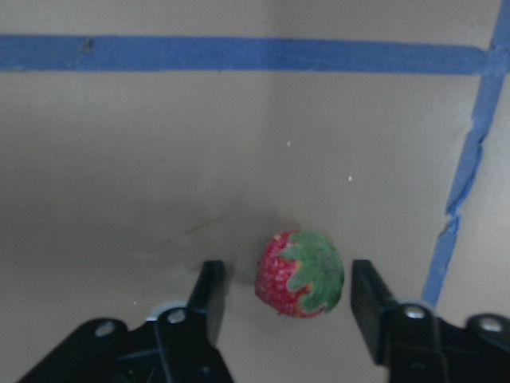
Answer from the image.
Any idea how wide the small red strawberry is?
3.2 cm

